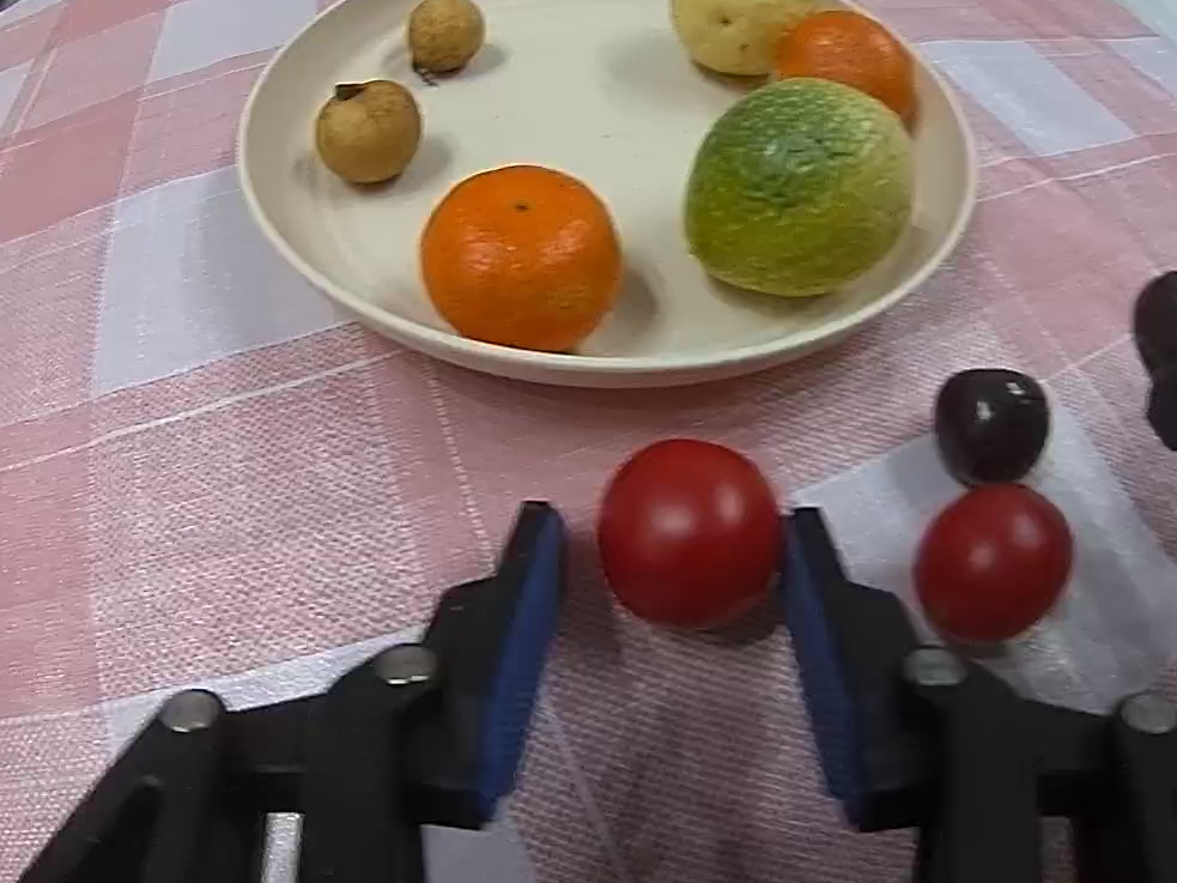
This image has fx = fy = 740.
- Width of the green-yellow fruit at (796, 185) please. Report lengths in mm. A rough figure will do.
= 47
- Distance from camera: which is greater, the larger red tomato at (690, 528) or the pale yellow fruit at (741, 0)?
= pale yellow fruit
- Depth reading at the counter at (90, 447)? Report lengths in mm. A rough figure will do.
= 128
- For this photo, is the green-yellow fruit at (796, 185) or the smaller red tomato at (990, 561) closer to the camera?
= smaller red tomato
- the depth at the plate? Report lengths in mm. A rough figure will do.
= 164
